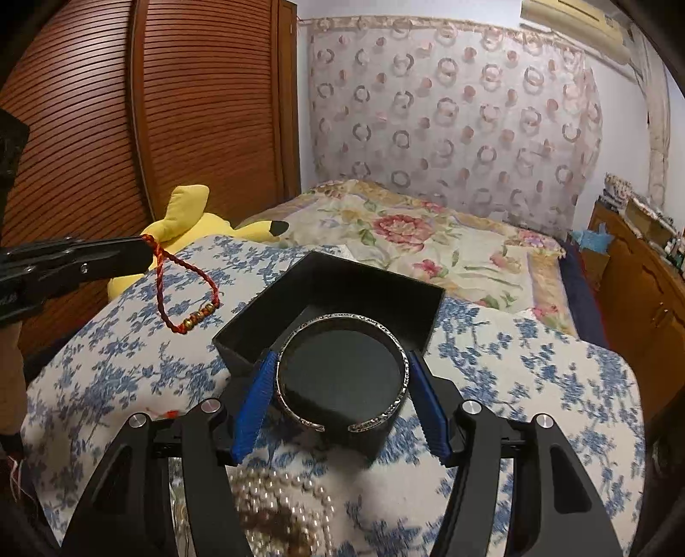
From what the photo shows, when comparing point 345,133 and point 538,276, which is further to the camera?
point 345,133

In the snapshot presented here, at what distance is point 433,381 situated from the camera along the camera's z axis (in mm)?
91

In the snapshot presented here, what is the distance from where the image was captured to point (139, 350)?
0.217 m

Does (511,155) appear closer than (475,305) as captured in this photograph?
No

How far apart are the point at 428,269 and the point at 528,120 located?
60.17 inches

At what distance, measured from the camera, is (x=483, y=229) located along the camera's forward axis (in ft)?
3.511

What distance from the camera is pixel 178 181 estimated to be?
0.742 metres

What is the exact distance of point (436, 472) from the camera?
0.137 m

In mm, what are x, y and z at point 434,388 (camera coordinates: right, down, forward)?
(34, 36, 86)

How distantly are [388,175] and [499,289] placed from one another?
1503mm

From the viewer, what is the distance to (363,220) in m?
1.098

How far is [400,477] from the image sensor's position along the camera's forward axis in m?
0.138

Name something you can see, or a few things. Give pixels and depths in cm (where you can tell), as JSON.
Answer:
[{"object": "silver metal cuff bangle", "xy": [342, 372]}, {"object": "blue-flowered bedspread", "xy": [535, 372], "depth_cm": 18.8}, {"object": "open black square box", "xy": [342, 273], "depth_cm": 23.5}]

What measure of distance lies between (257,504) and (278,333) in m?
0.146

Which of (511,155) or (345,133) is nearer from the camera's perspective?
(511,155)

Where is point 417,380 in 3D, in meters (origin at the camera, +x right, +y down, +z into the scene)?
(0.030, 0.036, 0.097)

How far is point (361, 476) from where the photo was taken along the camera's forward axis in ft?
0.460

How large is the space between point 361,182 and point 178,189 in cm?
104.6
